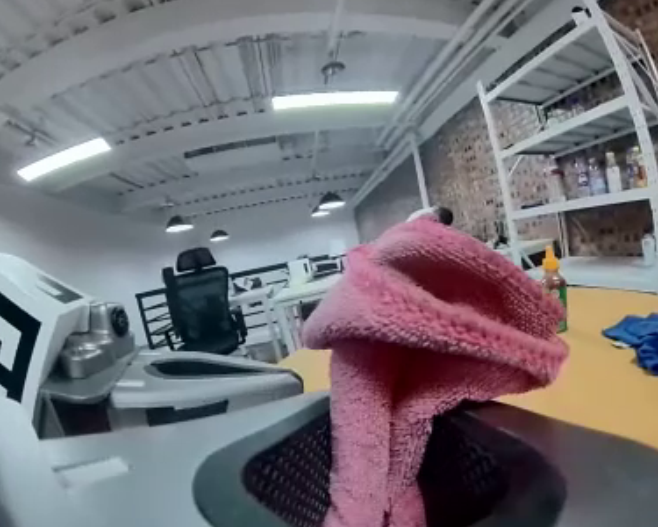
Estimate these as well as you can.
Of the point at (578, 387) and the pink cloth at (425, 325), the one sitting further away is the point at (578, 387).
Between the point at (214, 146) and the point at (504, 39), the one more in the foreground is the point at (504, 39).
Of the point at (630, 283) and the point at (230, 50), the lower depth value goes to the point at (630, 283).
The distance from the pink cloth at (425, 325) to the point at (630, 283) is 151 cm.
